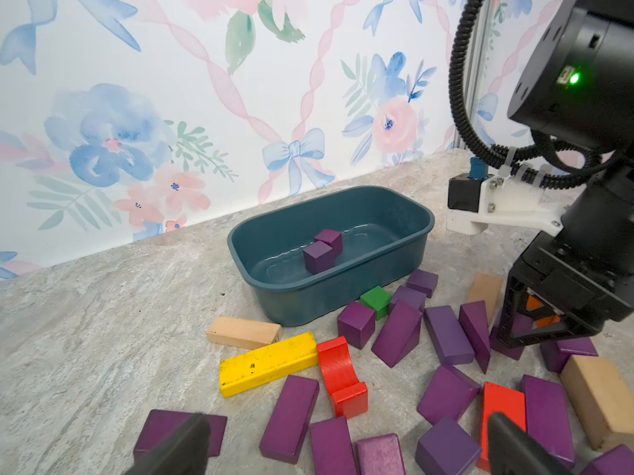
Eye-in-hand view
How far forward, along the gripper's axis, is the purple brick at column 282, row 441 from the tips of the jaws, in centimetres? About 7.1 cm, forward only.
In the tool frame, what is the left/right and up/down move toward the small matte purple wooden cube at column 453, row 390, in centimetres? The gripper should go 8.2 cm to the right and 10.1 cm down.
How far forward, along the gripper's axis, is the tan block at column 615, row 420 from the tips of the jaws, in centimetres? About 6.6 cm, forward only.
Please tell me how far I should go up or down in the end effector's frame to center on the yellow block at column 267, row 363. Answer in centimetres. The up/down move of the end effector in its own frame that lines it up with the yellow block at column 267, row 363 is 11.1 cm down.
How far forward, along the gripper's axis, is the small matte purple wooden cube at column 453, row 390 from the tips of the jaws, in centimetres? About 9.7 cm, forward only.
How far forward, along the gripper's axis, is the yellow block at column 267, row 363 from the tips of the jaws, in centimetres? About 13.3 cm, forward only.
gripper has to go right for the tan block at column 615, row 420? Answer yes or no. yes
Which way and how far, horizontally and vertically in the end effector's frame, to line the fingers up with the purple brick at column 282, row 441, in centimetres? In the gripper's own frame, pointing the fingers straight at the purple brick at column 282, row 441 calls for a shift of 4.9 cm to the left and 12.1 cm down.
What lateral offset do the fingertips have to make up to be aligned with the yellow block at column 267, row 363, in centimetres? It comes to 7.5 cm to the left.
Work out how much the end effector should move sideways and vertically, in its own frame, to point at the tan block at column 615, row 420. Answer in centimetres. The in-plane displacement from the gripper axis to the tan block at column 615, row 420 amounts to 18.3 cm to the right and 9.3 cm down.
